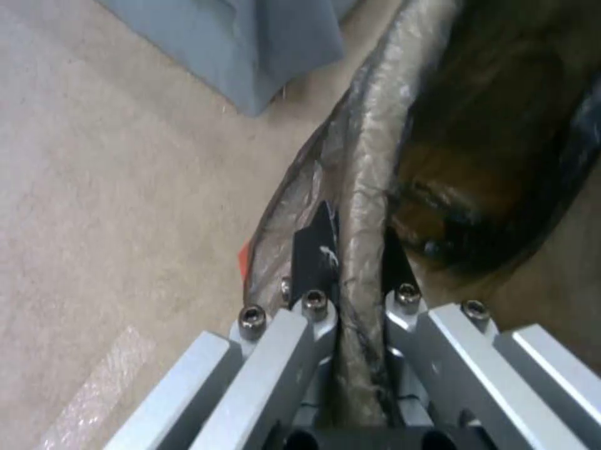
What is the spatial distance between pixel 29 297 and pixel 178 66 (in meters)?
0.393

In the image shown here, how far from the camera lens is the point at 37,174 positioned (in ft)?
1.576

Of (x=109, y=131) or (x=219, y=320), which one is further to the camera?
(x=109, y=131)

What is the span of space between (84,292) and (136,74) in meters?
0.339

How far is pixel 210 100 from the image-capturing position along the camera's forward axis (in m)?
0.588

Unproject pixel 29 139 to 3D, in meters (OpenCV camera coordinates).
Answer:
(-0.448, -0.114, 0.504)

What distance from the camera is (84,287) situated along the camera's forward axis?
42.0cm

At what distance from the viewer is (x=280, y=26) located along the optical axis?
41.9cm

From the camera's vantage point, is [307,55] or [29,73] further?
[29,73]

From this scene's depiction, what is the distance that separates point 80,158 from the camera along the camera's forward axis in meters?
0.503

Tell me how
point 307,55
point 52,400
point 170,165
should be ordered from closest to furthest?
1. point 52,400
2. point 307,55
3. point 170,165

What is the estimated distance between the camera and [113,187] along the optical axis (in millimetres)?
488

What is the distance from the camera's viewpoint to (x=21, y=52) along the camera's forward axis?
576 millimetres

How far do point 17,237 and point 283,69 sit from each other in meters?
0.428

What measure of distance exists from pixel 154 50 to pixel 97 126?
17.6 cm

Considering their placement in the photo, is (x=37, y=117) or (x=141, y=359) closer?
(x=141, y=359)

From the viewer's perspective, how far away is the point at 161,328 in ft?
1.357

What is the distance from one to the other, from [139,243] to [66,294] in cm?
10.3

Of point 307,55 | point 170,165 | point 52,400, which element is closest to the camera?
point 52,400

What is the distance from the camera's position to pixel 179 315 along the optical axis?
1.391 ft

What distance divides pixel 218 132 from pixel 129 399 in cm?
34.9

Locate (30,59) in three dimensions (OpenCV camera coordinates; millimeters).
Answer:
(-508, -242, 572)

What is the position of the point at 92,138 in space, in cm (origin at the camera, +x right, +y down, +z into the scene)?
(-35.4, -11.8, 52.1)
